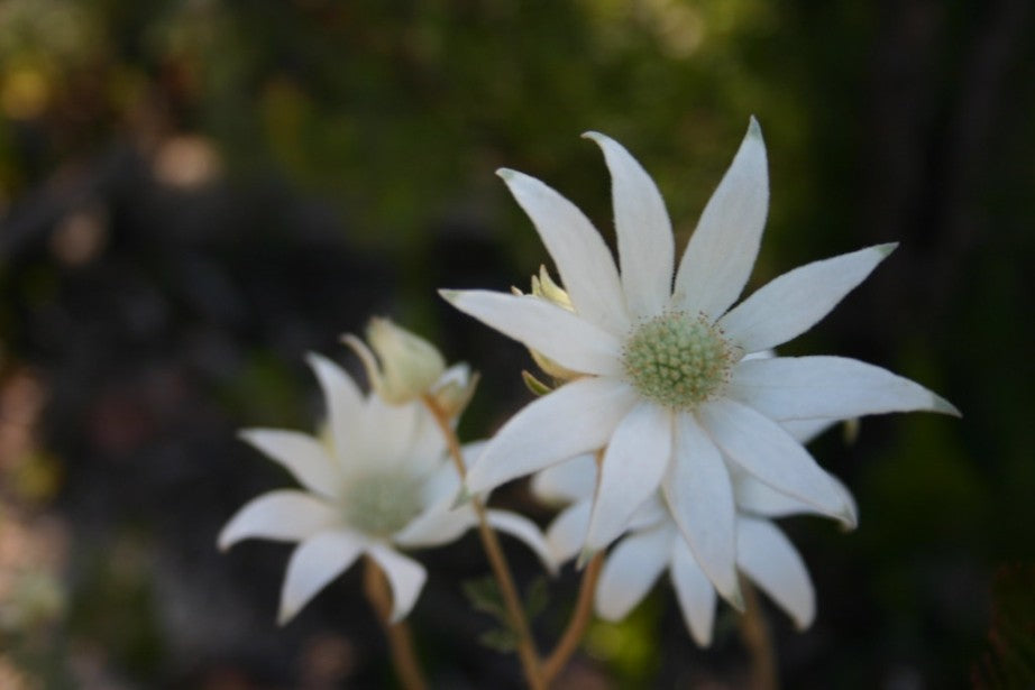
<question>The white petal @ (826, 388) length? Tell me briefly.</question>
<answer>The maximum extent of the white petal @ (826, 388) is roughly 2.8cm.</answer>
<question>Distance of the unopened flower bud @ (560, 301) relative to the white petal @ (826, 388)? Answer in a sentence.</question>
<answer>The Euclidean distance from the white petal @ (826, 388) to the unopened flower bud @ (560, 301) measures 3.6cm.</answer>
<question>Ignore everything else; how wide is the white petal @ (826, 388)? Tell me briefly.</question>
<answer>For the white petal @ (826, 388), the width is 0.8cm.</answer>
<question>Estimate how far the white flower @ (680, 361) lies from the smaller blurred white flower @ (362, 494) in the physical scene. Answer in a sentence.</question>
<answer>The distance from the smaller blurred white flower @ (362, 494) to the white flower @ (680, 361) is 6.7cm.</answer>
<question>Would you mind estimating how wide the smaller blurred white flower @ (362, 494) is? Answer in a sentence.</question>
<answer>The span of the smaller blurred white flower @ (362, 494) from edge to edge is 4.7cm.</answer>
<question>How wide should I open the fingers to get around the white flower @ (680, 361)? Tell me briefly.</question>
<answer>The width across the white flower @ (680, 361) works out to 6.2cm.</answer>
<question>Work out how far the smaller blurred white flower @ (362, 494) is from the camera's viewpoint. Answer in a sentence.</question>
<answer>The camera's distance to the smaller blurred white flower @ (362, 494) comes out to 26.0cm.</answer>
